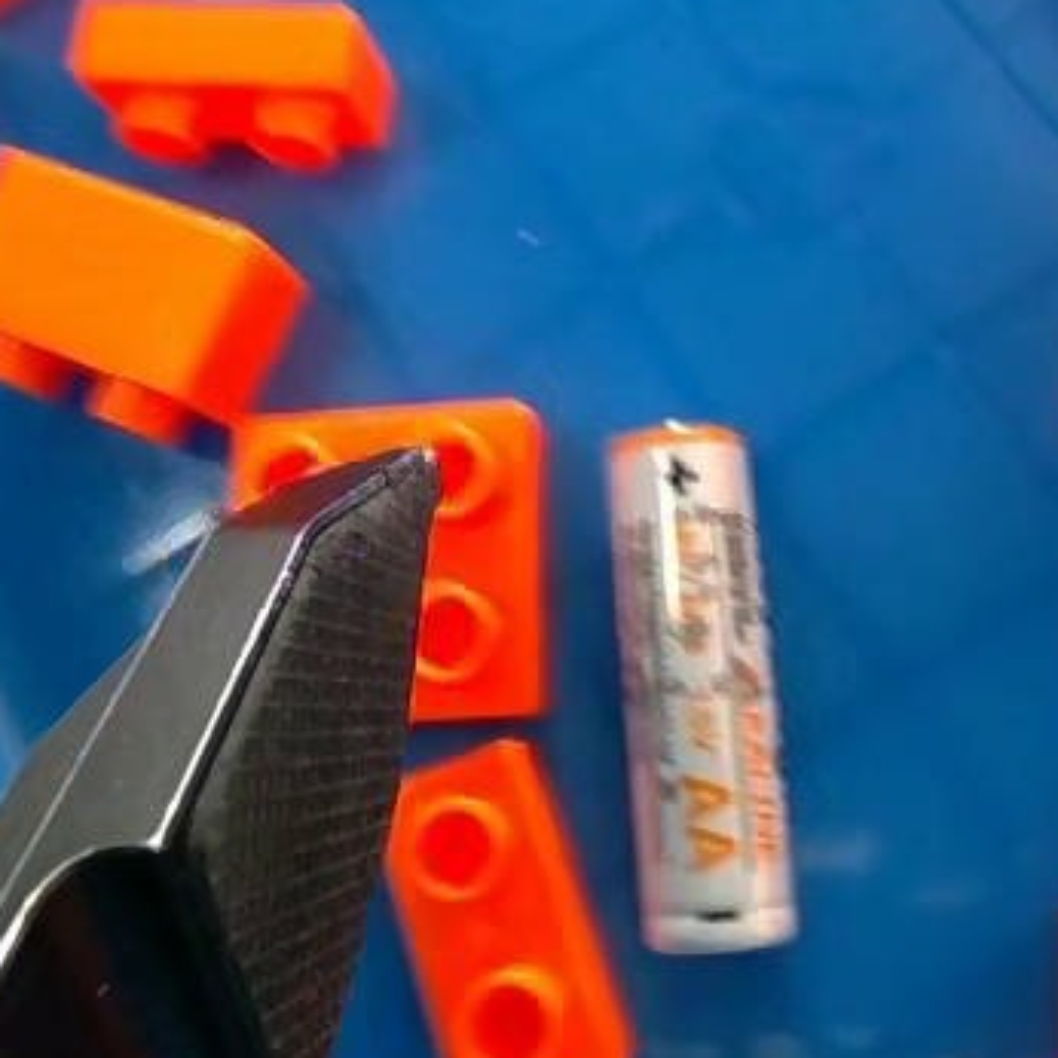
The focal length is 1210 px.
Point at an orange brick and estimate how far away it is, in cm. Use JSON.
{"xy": [521, 1001], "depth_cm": 11.2}
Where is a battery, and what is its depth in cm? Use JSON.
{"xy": [704, 741], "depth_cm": 11.7}
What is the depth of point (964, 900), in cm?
11.9
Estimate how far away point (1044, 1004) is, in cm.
11.5
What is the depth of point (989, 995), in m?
0.116
